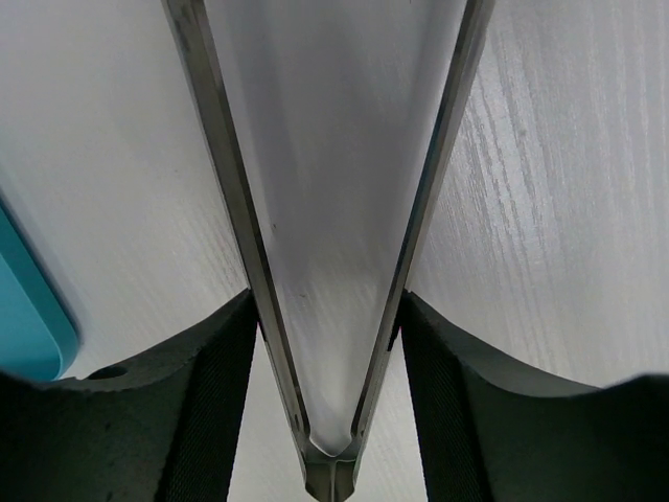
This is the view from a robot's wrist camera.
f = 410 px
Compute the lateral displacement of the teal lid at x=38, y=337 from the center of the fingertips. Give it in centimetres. 12.7 cm left
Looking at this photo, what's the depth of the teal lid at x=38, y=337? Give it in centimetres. around 17.7 cm
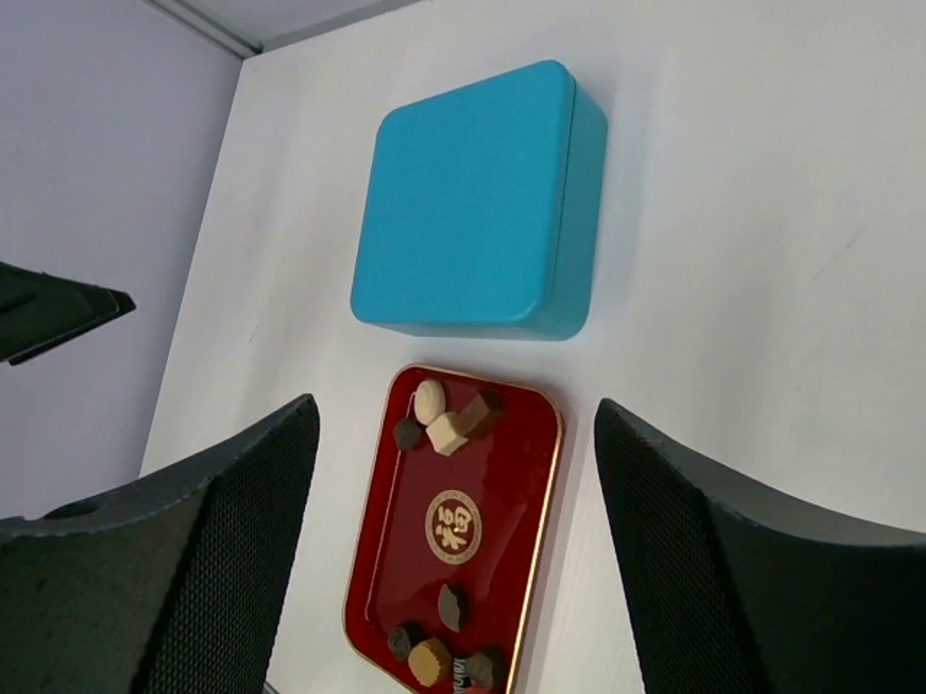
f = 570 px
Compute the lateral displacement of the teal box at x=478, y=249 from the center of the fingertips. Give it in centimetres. 1.1 cm right
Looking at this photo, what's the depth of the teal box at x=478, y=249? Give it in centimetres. around 39.2 cm
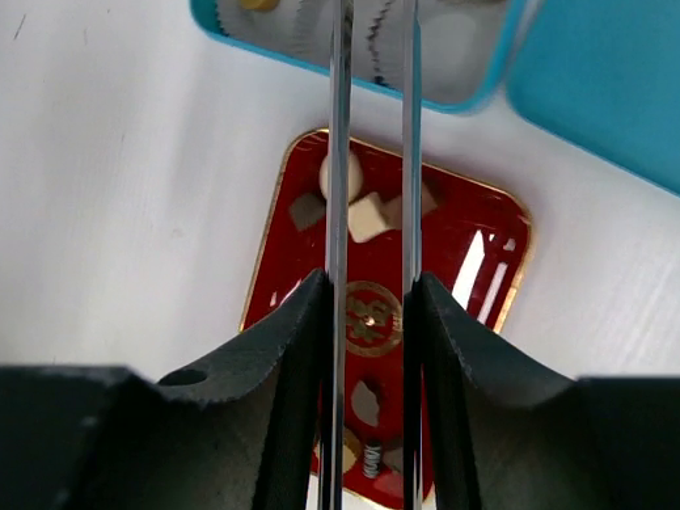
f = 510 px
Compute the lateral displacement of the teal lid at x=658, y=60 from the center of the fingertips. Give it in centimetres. 15.7 cm right
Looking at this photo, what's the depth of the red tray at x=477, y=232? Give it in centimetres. around 32.6 cm
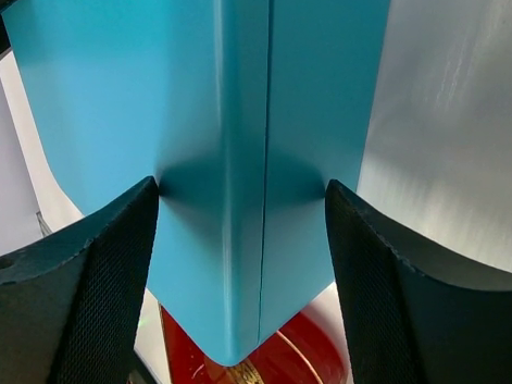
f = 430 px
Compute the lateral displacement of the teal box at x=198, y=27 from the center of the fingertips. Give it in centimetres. 0.9 cm left
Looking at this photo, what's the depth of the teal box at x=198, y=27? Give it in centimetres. around 9.5 cm
